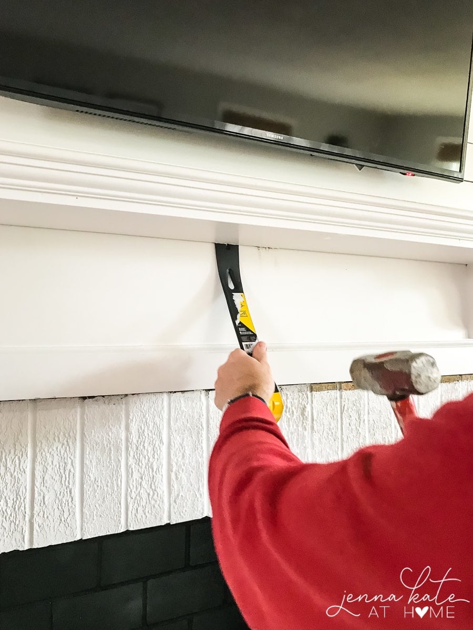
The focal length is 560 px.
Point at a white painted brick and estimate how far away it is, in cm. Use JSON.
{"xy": [55, 472], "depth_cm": 79.3}
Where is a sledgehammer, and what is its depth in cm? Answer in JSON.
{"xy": [397, 378], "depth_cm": 67.1}
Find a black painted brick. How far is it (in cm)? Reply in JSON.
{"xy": [142, 554], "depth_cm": 85.1}
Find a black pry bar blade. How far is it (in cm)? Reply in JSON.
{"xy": [240, 308], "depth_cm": 88.8}
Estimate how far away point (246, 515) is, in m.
0.575
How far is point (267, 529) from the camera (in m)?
0.555
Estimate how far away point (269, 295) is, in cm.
94.7
